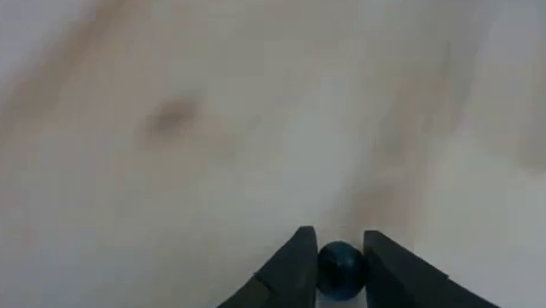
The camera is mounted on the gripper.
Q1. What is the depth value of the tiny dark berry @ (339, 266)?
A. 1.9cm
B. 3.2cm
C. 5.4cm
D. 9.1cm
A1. D.

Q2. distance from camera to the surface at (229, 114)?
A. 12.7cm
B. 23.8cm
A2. A.

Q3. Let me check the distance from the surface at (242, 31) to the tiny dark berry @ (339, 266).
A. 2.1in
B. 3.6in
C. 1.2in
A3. B.

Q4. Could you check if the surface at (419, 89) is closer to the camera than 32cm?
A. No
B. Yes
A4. B.

